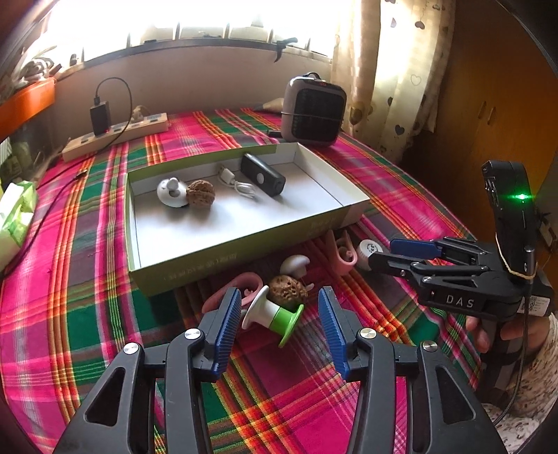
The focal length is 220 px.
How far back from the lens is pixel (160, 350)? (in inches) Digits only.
2.7
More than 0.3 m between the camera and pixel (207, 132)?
yes
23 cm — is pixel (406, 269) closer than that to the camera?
yes
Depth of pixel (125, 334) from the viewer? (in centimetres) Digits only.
11.7
